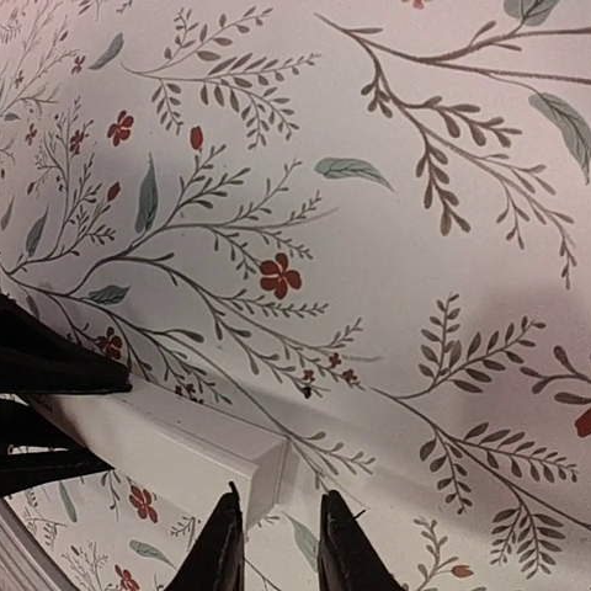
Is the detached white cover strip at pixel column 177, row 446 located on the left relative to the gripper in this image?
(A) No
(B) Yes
(B)
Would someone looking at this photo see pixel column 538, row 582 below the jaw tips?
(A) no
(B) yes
(B)
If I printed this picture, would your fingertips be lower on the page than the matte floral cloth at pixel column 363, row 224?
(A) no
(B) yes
(B)
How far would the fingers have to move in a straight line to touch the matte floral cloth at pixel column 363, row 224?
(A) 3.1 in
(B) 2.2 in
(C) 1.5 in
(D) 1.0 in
(A)
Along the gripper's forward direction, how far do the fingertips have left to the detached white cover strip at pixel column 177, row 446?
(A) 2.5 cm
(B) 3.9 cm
(A)
